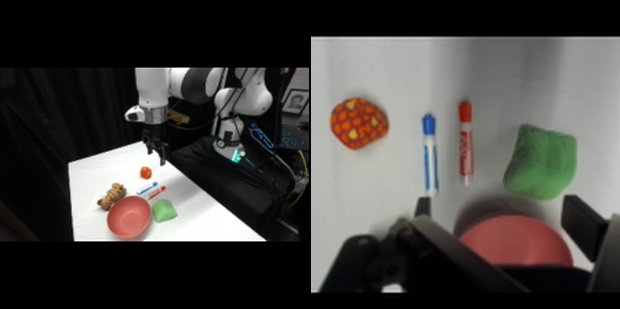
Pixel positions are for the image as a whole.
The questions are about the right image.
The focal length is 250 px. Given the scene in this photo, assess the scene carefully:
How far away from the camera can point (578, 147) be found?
374 millimetres

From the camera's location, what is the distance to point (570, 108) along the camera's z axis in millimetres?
364

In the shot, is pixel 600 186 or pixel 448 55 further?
pixel 600 186

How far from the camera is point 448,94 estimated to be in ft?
1.172

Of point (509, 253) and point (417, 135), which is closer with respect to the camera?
point (417, 135)

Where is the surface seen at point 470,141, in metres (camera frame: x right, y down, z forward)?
(0.007, -0.019, 0.359)

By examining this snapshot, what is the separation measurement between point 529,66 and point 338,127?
10.60 inches

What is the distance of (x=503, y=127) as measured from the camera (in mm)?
367

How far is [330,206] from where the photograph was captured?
1.272ft

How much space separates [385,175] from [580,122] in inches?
11.84

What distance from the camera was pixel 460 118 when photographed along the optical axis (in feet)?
1.159

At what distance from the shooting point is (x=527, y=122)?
36.6cm

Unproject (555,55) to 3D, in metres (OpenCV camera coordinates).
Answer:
(0.121, -0.133, 0.350)

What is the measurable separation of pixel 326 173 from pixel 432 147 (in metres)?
0.179

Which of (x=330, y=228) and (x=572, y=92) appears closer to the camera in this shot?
(x=572, y=92)

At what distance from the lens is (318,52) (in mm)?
343

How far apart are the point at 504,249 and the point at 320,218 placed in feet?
1.025
